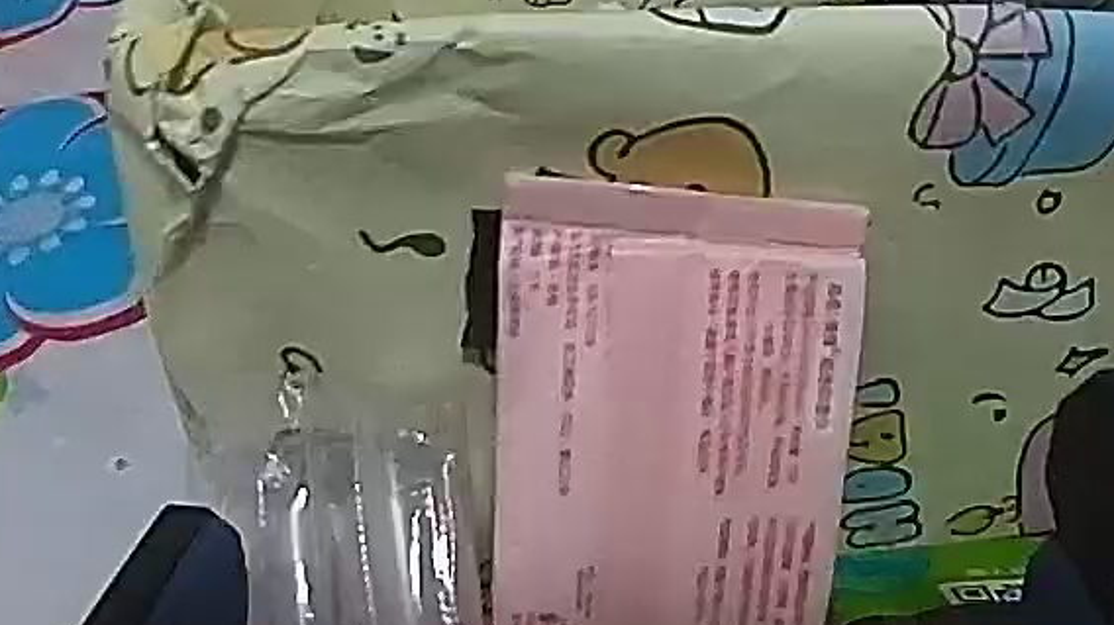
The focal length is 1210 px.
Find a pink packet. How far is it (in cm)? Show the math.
Pixel: (673, 351)
Opposite edges: (497, 518), (834, 533)
Size in the image = √((834 - 497)² + (533 - 518)²) = 337 px
Actual size ≈ 3.8 cm
Distance = focal length · actual size / size in the image = 1210 · 3.8 / 337 = 13.6 cm
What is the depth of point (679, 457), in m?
0.129
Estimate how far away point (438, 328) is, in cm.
13.6
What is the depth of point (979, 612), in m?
0.138
